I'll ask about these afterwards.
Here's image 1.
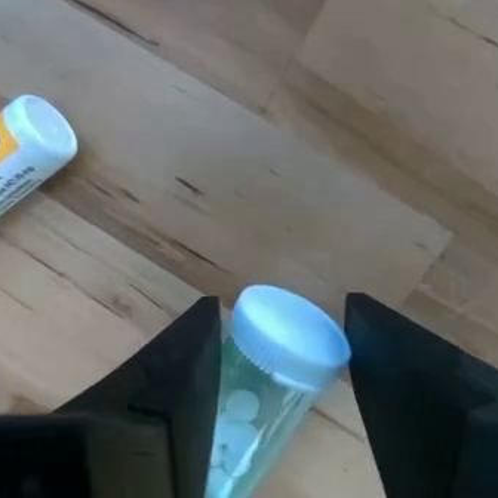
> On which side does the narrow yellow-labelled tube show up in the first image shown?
left
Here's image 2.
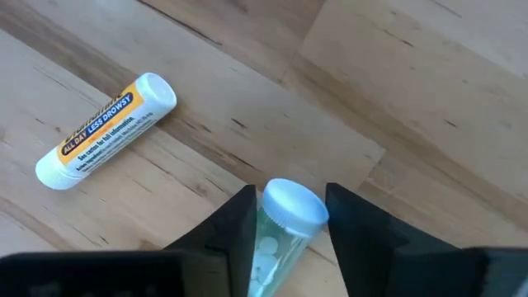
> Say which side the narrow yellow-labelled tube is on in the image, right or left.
left
